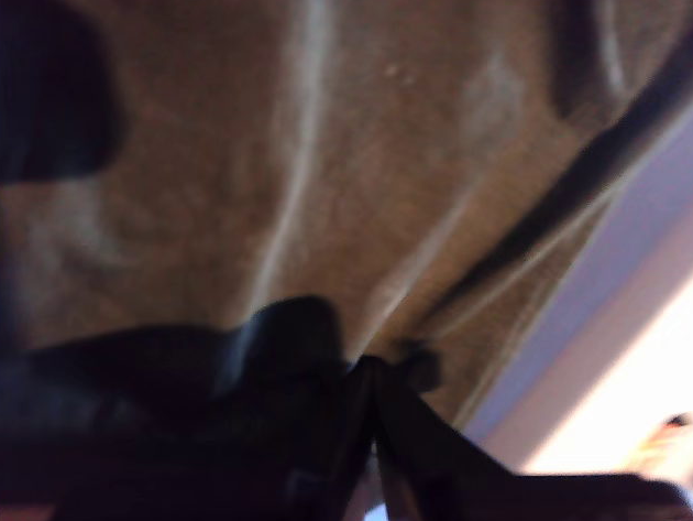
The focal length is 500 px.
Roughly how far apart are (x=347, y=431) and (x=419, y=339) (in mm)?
55

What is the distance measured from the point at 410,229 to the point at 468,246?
0.068 feet

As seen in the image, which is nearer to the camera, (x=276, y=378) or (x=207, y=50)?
(x=207, y=50)

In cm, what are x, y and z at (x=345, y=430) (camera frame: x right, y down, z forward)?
(0.0, 3.2, 9.2)

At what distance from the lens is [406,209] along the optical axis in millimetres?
119

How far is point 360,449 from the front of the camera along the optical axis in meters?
0.10

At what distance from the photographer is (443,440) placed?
8.7cm

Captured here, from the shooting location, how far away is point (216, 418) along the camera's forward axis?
4.92 inches

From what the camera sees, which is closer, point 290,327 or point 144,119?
point 144,119

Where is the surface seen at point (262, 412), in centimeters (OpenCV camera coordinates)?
(-2.1, 3.9, 12.7)

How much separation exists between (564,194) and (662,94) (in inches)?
1.35

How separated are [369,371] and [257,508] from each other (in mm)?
70

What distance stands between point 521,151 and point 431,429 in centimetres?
7.4

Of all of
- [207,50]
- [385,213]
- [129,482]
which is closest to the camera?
[129,482]

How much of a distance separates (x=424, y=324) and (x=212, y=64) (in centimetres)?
8.8

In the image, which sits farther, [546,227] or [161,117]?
[546,227]

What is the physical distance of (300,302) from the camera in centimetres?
12.5

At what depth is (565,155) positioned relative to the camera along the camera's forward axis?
0.427 feet

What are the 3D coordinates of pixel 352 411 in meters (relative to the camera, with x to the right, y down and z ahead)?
(0.001, 0.030, 0.100)

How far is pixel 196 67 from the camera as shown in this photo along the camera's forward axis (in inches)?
3.20

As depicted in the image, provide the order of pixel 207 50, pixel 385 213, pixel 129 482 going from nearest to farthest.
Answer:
pixel 129 482, pixel 207 50, pixel 385 213

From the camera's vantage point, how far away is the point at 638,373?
7.75 inches

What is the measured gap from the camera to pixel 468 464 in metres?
0.08
